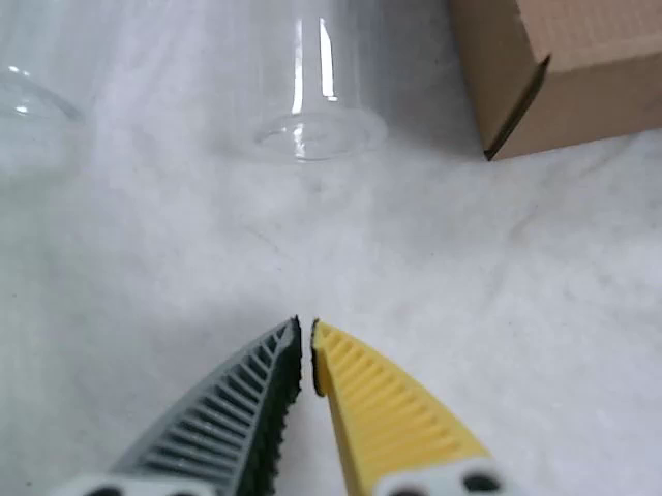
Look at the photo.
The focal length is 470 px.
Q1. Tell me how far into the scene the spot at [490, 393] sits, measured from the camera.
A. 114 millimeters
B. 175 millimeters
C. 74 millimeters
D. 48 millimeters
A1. B.

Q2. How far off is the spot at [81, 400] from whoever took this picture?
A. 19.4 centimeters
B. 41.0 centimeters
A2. A.

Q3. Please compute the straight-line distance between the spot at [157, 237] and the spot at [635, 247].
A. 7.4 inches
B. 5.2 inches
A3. A.

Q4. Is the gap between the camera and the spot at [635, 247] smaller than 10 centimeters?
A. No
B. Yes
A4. A.

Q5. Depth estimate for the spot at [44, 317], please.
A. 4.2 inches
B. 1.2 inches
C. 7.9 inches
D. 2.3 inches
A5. C.

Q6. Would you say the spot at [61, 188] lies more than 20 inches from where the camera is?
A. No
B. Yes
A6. A.

